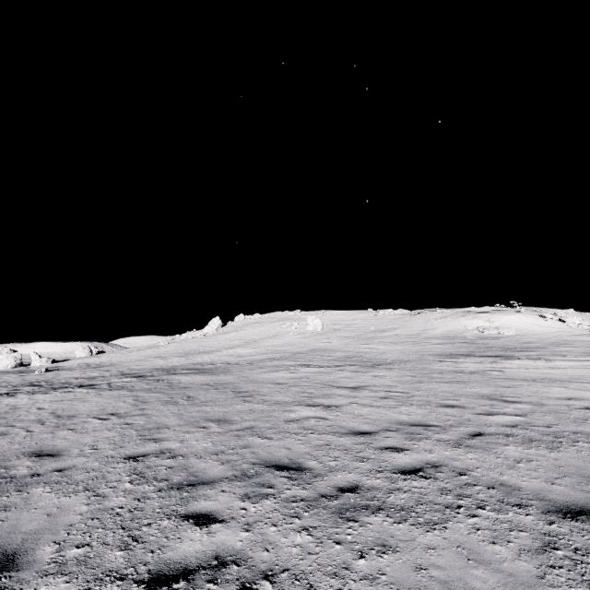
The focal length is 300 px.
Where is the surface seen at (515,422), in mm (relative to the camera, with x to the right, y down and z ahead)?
(5894, 3408, 7875)

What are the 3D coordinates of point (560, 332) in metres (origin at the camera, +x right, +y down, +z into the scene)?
(25.54, 3.59, 28.33)

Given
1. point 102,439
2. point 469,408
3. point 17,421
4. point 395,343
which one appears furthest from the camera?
point 395,343

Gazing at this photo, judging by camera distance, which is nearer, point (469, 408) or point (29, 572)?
point (29, 572)

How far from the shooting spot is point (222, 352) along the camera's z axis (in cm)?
3612

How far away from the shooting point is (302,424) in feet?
27.7

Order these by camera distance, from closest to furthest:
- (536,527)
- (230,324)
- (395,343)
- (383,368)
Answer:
1. (536,527)
2. (383,368)
3. (395,343)
4. (230,324)

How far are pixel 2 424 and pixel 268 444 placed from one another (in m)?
9.53

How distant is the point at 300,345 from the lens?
3438 centimetres

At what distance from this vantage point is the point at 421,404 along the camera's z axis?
9992mm

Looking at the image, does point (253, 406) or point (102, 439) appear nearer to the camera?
point (102, 439)

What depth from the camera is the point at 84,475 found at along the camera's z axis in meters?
5.79

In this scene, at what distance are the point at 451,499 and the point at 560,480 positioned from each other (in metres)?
2.09

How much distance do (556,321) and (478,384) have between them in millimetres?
28070

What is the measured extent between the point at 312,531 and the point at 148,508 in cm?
258

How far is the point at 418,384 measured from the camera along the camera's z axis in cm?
1304

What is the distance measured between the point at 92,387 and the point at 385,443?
17100mm

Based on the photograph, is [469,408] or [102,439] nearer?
[102,439]

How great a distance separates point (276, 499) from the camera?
15.3 feet

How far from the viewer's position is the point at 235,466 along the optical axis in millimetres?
5887

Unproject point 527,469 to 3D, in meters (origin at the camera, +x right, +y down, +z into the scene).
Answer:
(4.19, 3.14, 5.31)

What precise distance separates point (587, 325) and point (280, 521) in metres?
39.5

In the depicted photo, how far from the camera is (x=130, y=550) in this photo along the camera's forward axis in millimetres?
3639
